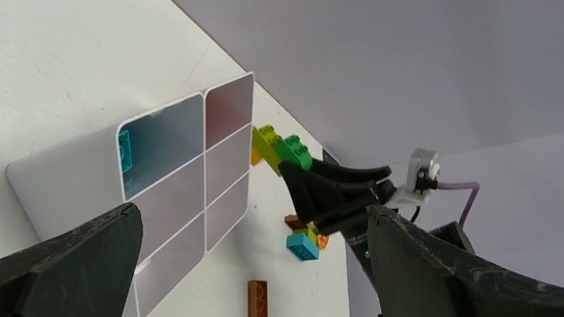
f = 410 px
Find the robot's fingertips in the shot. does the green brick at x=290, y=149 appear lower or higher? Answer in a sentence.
In the shot, the green brick at x=290, y=149 appears higher than the robot's fingertips.

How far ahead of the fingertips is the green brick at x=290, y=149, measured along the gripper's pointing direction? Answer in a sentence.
Counting only the direction the gripper points, the green brick at x=290, y=149 is ahead of the jaw tips by 24.9 cm.

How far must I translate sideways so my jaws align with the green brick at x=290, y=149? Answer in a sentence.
Measured sideways from the fingers, the position of the green brick at x=290, y=149 is 3.1 cm right.

